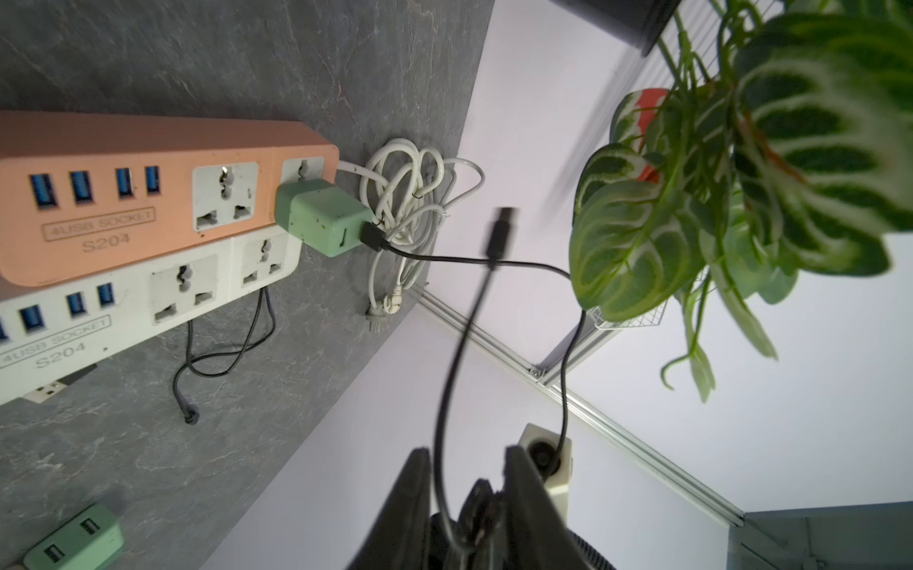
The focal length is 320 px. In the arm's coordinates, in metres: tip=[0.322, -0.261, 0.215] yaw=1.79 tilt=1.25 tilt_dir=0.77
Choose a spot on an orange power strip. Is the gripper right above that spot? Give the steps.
Orange power strip: at (148, 198)
Going straight down, the gripper lands: left of the image
Gap right in the image ≈ 0.005 m
Gap up in the image ≈ -0.027 m
Image right, in the arm's axes = (cos(yaw), sin(yaw)) = (cos(1.79), sin(1.79)) = (-0.217, 0.976)
Image up, in the arm's axes = (-sin(yaw), cos(yaw)) = (-0.976, -0.217)
Move = gap right · image right + gap up · image up = 0.005 · (-0.217, 0.976) + (-0.027) · (-0.976, -0.217) = (0.025, 0.011) m
Target = tip + move = (0.322, -0.261) + (0.025, 0.011) = (0.347, -0.250) m
Distance to move = √(0.025² + 0.011²) = 0.027 m
Lined up (within 0.02 m)? 0.027 ≥ 0.02, so no
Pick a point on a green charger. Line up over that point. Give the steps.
Green charger: at (324, 217)
Going straight down, the gripper lands: left of the image
Gap right in the image ≈ 0.043 m
Gap up in the image ≈ -0.080 m
Image right, in the arm's axes = (cos(yaw), sin(yaw)) = (cos(1.79), sin(1.79)) = (-0.217, 0.976)
Image up, in the arm's axes = (-sin(yaw), cos(yaw)) = (-0.976, -0.217)
Move = gap right · image right + gap up · image up = 0.043 · (-0.217, 0.976) + (-0.080) · (-0.976, -0.217) = (0.069, 0.059) m
Target = tip + move = (0.322, -0.261) + (0.069, 0.059) = (0.391, -0.202) m
Distance to move = √(0.069² + 0.059²) = 0.091 m
Lined up before moving (within 0.02 m)? 0.091 ≥ 0.02, so no
